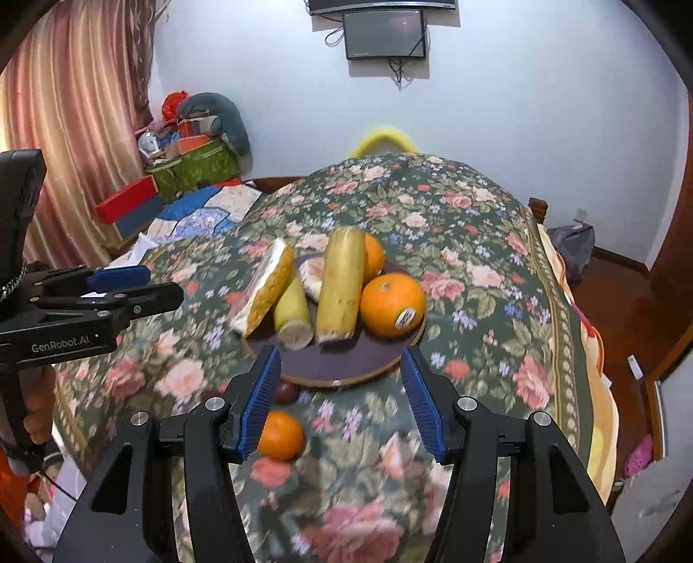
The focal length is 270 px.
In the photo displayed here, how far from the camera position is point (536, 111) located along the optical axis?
2.802 ft

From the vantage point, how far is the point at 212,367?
23.5 cm

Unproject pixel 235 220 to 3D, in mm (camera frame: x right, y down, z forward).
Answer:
(-372, -242, 899)

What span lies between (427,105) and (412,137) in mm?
206

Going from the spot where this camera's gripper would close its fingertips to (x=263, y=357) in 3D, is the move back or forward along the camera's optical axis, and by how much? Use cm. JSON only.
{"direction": "back", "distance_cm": 2.6}

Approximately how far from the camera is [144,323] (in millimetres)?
262

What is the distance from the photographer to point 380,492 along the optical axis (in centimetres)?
14.3

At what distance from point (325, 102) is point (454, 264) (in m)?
1.34

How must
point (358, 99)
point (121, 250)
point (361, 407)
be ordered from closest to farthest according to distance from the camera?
point (361, 407) < point (121, 250) < point (358, 99)

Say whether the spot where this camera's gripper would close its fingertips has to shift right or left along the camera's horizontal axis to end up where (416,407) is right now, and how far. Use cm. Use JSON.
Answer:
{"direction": "right", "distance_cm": 2.8}

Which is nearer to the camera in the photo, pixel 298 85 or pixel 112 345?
pixel 112 345

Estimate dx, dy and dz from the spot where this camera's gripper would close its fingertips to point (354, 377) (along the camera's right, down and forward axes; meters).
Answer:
(0.012, 0.037, 0.079)

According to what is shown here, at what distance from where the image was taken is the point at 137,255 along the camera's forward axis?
676mm

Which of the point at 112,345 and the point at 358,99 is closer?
the point at 112,345

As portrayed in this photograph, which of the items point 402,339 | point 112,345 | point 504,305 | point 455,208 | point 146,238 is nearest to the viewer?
point 112,345

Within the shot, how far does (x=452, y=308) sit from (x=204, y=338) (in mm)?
273

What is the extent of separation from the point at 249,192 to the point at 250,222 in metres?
0.49

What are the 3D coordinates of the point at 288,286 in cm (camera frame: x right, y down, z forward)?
(-5.1, -0.1, 26.9)

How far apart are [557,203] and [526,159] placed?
0.34m

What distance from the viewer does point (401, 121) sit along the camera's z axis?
1183 millimetres

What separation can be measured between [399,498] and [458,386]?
0.360ft

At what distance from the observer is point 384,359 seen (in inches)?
8.87

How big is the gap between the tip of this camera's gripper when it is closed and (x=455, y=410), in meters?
0.07

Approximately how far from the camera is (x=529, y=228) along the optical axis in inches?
16.72

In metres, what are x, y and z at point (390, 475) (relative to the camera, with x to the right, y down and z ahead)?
(0.037, 0.133, 0.153)

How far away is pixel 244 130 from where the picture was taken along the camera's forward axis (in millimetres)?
1402

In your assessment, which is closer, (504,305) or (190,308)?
(504,305)
